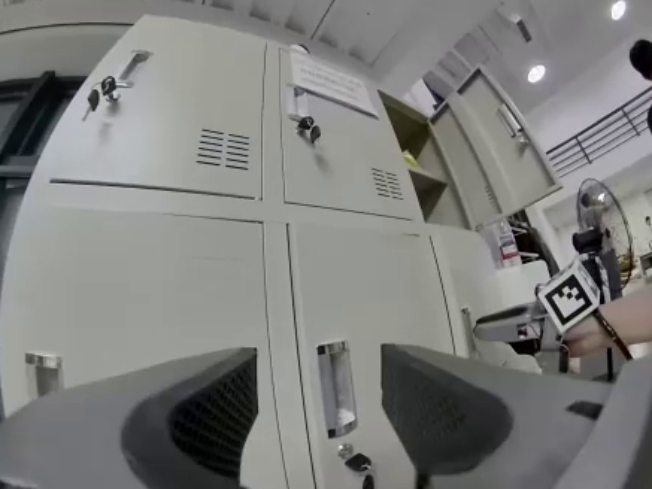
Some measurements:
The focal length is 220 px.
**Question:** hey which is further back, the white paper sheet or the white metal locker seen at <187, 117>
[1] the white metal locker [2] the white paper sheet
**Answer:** [2]

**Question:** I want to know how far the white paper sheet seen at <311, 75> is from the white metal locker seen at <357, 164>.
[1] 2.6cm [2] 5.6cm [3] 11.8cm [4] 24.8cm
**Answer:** [4]

